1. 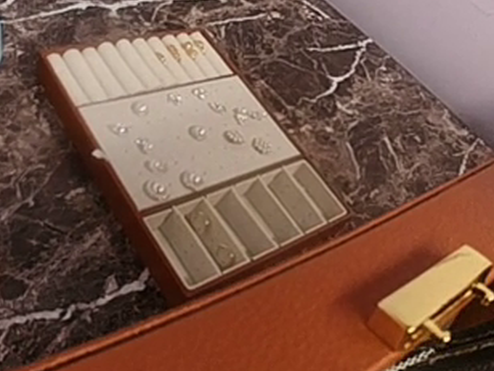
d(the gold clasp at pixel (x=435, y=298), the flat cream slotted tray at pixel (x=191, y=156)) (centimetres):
28.9
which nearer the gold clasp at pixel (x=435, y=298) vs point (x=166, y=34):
gold clasp at pixel (x=435, y=298)
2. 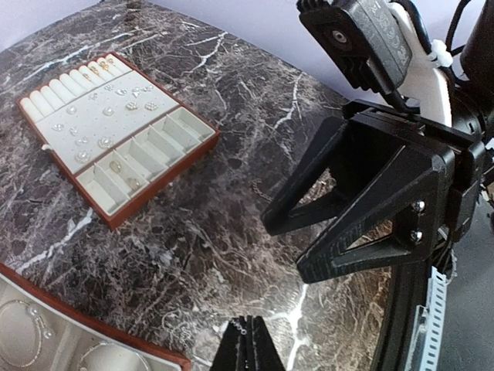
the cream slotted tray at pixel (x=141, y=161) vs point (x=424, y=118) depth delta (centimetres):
13.3
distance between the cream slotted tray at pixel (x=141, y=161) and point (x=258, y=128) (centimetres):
16.4
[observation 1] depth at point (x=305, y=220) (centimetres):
38.6
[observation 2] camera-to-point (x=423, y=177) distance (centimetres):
9.0
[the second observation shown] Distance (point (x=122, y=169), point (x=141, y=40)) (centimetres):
28.4
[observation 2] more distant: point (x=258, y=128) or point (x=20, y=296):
point (x=258, y=128)
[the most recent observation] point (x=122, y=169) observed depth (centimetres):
23.9
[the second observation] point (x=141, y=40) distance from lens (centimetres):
38.8
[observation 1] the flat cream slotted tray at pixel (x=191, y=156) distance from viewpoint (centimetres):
37.5
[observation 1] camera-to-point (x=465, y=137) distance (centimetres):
58.7
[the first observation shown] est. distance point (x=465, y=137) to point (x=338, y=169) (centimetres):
21.2
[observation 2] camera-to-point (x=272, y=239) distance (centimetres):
26.6
